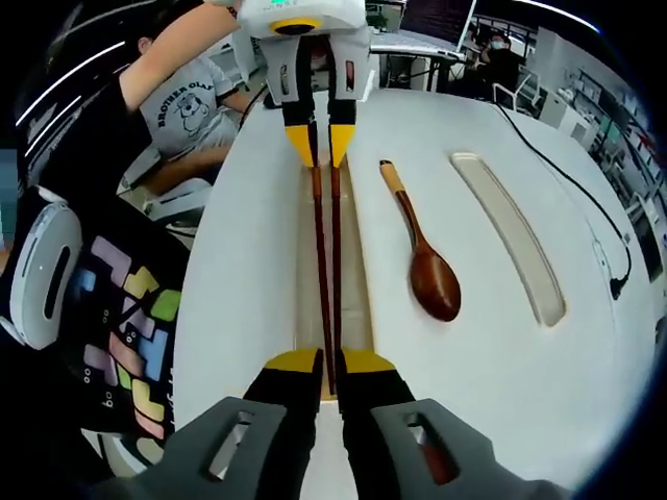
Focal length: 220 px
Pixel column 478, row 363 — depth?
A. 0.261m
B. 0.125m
B
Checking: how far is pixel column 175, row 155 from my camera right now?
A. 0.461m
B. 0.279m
A
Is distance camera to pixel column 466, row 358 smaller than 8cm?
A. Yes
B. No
B
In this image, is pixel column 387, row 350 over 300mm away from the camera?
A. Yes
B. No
B
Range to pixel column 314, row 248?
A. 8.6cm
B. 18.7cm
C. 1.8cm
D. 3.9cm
B
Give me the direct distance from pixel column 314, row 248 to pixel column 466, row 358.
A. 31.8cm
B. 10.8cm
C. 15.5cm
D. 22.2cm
C
